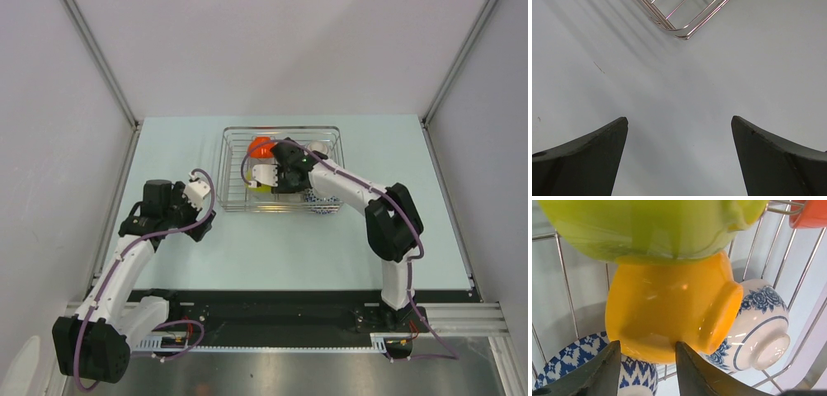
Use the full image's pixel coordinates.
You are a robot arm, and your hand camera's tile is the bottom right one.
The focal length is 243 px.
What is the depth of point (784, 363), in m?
0.502
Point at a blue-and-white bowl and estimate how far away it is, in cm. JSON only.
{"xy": [759, 333], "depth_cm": 25.0}
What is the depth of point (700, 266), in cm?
14.2
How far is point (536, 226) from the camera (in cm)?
16.4
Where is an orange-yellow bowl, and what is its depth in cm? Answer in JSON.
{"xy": [665, 308], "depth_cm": 14.4}
